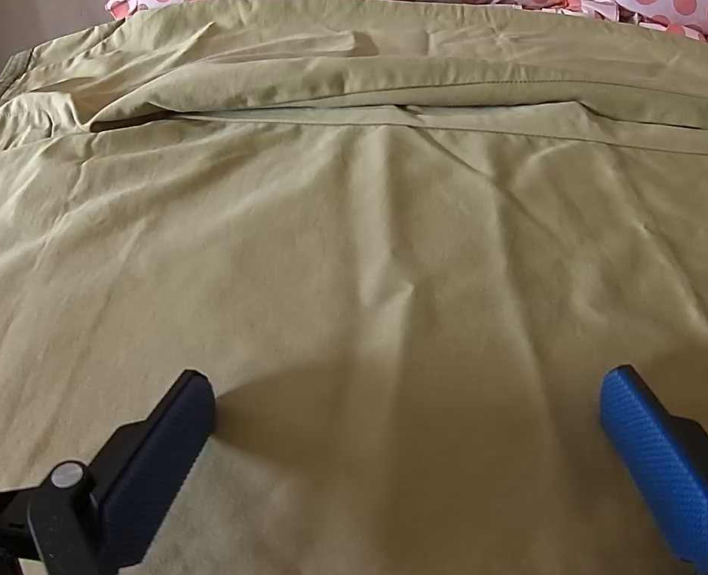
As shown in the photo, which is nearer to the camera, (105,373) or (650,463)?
(650,463)

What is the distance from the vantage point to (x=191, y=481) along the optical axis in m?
0.105

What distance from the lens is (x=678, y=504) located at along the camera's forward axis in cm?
6.3

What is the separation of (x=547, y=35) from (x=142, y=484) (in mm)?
380

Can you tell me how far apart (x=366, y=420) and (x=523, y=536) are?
4.8 cm

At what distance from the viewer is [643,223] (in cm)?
15.2

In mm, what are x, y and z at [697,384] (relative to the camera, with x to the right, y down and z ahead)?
(97, 31, 105)

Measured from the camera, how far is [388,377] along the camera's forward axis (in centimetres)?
12.2

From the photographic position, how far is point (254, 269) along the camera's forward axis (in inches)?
6.03

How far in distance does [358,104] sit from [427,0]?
0.227 meters

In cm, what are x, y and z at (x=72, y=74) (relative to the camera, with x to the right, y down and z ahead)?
(-26.4, -18.4, 33.2)

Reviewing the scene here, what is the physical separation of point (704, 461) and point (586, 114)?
0.188m

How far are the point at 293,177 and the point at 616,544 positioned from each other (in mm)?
171

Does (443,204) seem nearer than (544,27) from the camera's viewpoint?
Yes

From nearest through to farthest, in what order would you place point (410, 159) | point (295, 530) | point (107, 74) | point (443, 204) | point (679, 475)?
point (679, 475) → point (295, 530) → point (443, 204) → point (410, 159) → point (107, 74)

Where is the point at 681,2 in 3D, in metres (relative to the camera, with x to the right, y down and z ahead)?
(0.320, -0.281, 0.307)

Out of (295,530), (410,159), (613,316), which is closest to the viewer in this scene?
(295,530)

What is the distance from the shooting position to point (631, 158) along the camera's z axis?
179 millimetres

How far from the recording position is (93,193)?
0.612 ft

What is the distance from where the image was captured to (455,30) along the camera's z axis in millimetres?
314

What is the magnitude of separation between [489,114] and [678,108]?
0.115 meters

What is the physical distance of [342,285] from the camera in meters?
0.146
